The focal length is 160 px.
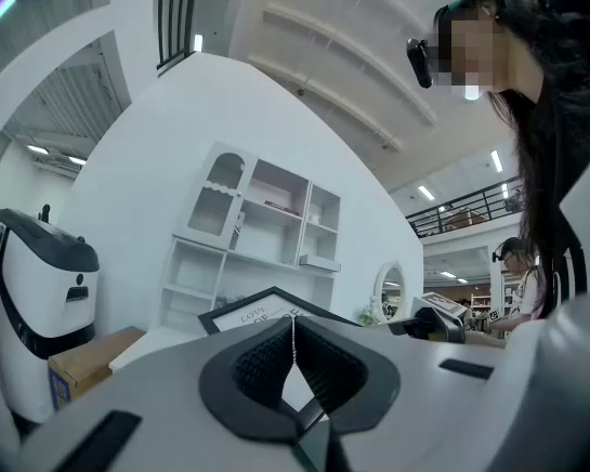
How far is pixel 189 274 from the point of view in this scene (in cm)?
92.0

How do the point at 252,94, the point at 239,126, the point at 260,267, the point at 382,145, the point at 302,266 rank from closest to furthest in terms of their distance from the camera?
1. the point at 302,266
2. the point at 260,267
3. the point at 239,126
4. the point at 252,94
5. the point at 382,145

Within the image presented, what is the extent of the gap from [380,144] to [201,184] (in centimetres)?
602.9

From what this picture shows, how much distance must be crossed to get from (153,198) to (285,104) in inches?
70.59

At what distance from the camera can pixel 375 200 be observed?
186.8 cm

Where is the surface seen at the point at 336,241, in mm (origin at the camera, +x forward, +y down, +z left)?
(1147, 42, -293)

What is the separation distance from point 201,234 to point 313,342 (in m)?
0.865

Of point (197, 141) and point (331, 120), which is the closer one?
point (197, 141)

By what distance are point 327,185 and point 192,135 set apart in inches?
52.69

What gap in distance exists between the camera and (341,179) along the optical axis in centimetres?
170.7

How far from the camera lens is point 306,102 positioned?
157.96 inches

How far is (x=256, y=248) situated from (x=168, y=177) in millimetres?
873

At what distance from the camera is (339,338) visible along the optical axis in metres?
0.076

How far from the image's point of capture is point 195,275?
36.72 inches

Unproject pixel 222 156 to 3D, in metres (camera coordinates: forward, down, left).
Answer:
(0.938, -0.515, 0.460)

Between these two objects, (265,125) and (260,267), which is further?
(265,125)

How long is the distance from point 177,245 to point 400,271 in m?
2.074

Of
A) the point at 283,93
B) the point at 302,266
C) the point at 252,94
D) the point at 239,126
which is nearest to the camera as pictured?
the point at 302,266

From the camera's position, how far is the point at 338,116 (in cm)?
437.7

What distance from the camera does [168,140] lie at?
3.456 ft

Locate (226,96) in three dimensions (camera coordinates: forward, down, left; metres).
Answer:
(1.390, -1.528, 0.723)

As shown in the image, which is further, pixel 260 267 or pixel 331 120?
pixel 331 120

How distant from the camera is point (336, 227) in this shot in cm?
119.2
